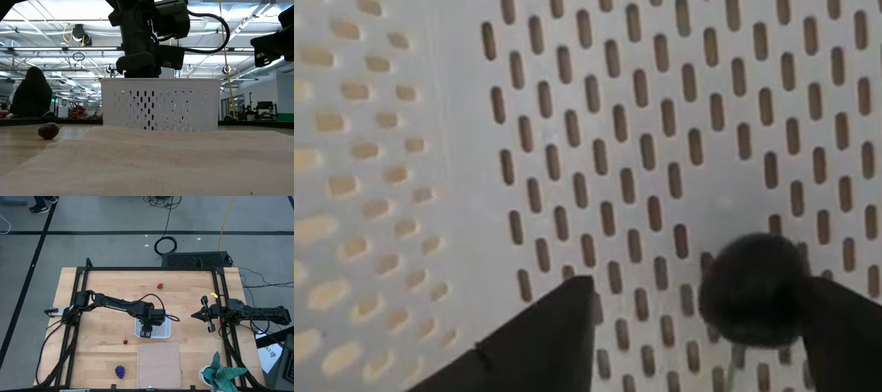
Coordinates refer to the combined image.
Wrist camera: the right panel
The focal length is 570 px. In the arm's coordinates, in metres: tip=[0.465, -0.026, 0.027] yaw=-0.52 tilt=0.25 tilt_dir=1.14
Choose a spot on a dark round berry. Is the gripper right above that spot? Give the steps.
Dark round berry: at (753, 289)
Spot straight below the gripper: (702, 296)
Offset right in the picture ~ 0.010 m
Offset up in the picture ~ 0.002 m
Picture right, in the arm's axes = (cos(yaw), sin(yaw)) = (cos(-0.52), sin(-0.52)) = (0.868, -0.497)
Picture up, in the arm's axes = (-sin(yaw), cos(yaw)) = (0.497, 0.868)
Move = offset right * picture right + offset up * picture up = 0.010 * (0.868, -0.497) + 0.002 * (0.497, 0.868) = (0.010, -0.003) m
Target = tip + move = (0.465, -0.026) + (0.010, -0.003) = (0.475, -0.029) m
Length of the move = sqrt(0.010**2 + (-0.003)**2) = 0.010 m
Lined up (within 0.02 m)? 0.010 < 0.02, so yes
